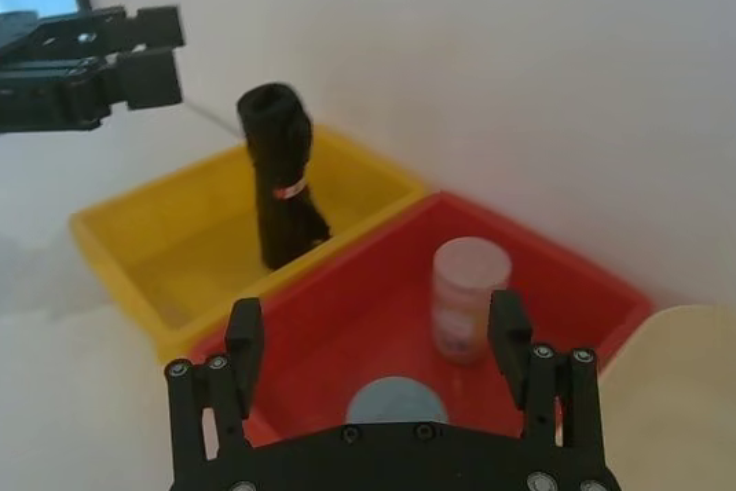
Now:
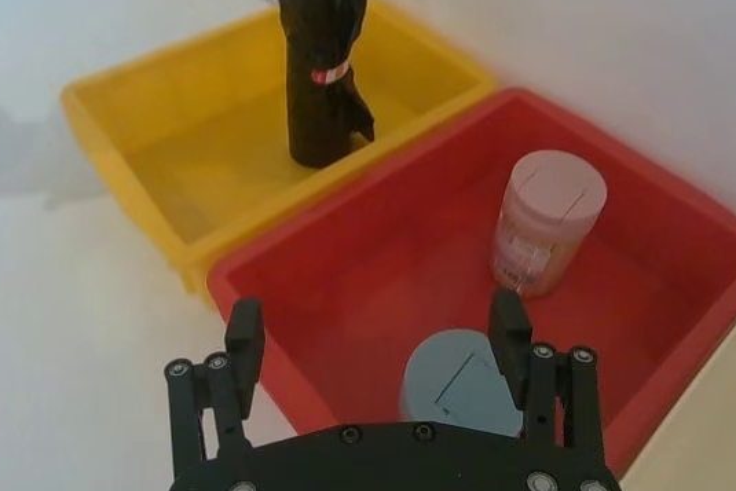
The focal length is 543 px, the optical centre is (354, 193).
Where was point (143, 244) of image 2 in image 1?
[136, 343]
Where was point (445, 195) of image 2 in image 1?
[391, 284]
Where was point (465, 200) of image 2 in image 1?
[410, 287]
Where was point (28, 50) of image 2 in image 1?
[34, 189]
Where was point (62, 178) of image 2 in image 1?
[64, 293]
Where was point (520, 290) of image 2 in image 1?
[456, 357]
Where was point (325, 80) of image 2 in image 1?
[284, 195]
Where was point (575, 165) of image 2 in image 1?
[483, 246]
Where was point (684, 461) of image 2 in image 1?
hidden
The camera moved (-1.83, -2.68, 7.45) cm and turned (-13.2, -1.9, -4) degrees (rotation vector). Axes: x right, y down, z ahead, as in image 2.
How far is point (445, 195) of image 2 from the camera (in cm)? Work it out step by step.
In image 1: (391, 284)
Lens distortion: small
Without the rotation = (391, 284) rotated by (13.2, 1.9, 4) degrees = (407, 161)
Parallax in x = 407 - 445 = -38 px
Pixels from centre = 407 - 354 = 53 px
Depth = (focal length × move right - pixels from centre × move ahead) / parallax = (543 × (-1.83) - 53 × 7.45) / (-38) = (-993.69 - 394.85) / (-38) = -1388.54 / (-38) = 36.5 cm
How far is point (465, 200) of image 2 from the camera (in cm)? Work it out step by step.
In image 1: (410, 287)
Lens distortion: small
Without the rotation = (410, 287) rotated by (13.2, 1.9, 4) degrees = (425, 165)
Parallax in x = 425 - 465 = -40 px
Pixels from centre = 425 - 354 = 71 px
Depth = (focal length × move right - pixels from centre × move ahead) / parallax = (543 × (-1.83) - 71 × 7.45) / (-40) = (-993.69 - 528.95) / (-40) = -1522.64 / (-40) = 38.1 cm
